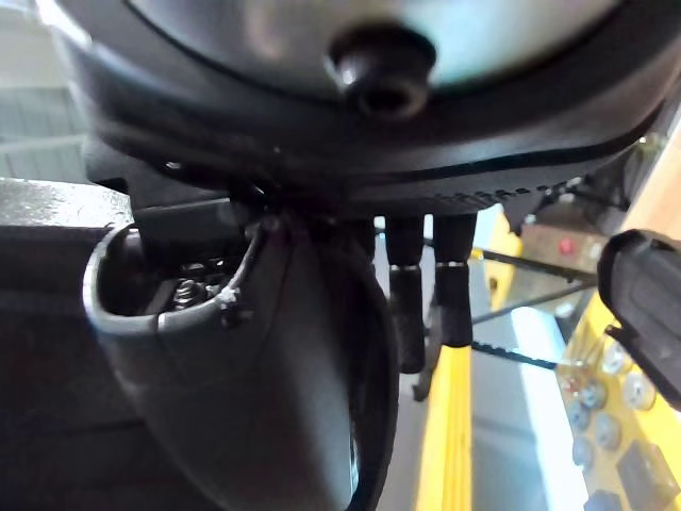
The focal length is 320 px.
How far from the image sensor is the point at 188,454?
6.4 centimetres

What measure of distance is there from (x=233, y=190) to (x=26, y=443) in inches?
4.59

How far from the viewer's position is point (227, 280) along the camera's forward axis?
6.5 cm

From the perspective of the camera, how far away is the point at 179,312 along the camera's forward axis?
5.3 centimetres

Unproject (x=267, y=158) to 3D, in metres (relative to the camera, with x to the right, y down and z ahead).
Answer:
(-0.014, -0.018, 0.058)

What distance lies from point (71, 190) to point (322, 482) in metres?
0.119

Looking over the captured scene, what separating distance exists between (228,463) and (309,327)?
0.105 feet

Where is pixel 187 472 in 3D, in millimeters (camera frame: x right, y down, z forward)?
(-33, 43, 67)

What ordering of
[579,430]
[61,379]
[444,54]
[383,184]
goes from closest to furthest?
[444,54]
[383,184]
[61,379]
[579,430]

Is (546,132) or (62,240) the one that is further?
(62,240)

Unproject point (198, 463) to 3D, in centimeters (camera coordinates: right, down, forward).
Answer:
(-3.0, 4.1, 6.6)

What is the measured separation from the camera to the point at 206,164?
0.196 ft

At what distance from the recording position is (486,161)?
6.2 cm

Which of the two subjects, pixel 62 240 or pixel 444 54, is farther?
pixel 62 240

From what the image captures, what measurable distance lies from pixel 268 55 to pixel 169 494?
123mm

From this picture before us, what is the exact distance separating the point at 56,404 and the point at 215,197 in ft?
0.299

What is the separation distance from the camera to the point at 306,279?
0.237 feet

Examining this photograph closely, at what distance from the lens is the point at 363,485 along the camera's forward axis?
10.4cm

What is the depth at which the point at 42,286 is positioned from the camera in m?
0.084

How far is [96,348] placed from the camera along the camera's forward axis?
0.273ft

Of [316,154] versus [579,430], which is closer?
[316,154]

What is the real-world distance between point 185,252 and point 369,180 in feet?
0.133

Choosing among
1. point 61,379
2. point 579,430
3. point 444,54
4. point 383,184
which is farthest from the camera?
point 579,430
